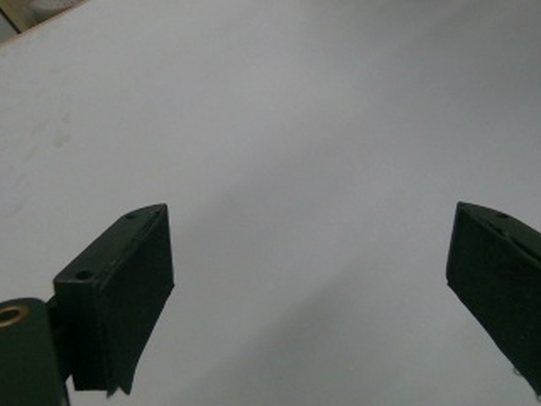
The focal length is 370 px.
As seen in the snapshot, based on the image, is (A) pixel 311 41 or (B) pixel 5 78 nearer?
(A) pixel 311 41

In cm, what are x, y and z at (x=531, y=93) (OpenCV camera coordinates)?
(13.6, -5.7, 18.9)

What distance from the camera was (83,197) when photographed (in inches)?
8.55

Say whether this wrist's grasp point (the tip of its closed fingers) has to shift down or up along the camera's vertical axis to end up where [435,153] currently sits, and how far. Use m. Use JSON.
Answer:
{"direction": "up", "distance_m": 0.032}

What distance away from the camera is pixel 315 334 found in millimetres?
148

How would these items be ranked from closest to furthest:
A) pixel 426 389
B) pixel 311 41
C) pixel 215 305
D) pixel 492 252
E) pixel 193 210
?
pixel 492 252 < pixel 426 389 < pixel 215 305 < pixel 193 210 < pixel 311 41

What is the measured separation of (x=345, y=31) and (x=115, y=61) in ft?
0.588

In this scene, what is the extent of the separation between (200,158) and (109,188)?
0.189 feet

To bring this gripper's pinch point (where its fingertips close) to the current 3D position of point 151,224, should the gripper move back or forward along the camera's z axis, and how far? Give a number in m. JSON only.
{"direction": "back", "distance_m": 0.024}

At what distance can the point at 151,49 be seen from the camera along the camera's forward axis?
0.947 feet

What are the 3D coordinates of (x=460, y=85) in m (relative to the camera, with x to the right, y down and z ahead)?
(0.106, -0.065, 0.203)

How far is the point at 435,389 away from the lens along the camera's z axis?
0.423ft

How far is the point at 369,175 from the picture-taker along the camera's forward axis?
7.21 inches

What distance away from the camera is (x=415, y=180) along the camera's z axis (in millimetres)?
176

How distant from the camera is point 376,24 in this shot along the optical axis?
247mm

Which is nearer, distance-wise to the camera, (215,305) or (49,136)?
(215,305)

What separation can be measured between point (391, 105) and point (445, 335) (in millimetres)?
124

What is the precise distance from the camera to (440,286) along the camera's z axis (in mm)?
147

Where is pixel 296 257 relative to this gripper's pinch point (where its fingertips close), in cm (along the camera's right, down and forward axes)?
(0.2, 1.8, 5.4)

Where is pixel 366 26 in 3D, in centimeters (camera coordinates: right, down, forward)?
(6.5, -12.0, 24.8)

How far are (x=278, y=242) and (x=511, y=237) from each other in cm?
10.9

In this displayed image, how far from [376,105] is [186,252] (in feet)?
0.431

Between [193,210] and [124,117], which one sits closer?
[193,210]

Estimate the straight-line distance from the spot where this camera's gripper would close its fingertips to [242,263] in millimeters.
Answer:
66

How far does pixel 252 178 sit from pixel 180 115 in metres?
0.077

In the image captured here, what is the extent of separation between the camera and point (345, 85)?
0.726 ft

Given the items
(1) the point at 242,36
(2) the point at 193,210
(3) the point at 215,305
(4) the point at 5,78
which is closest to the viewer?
(3) the point at 215,305
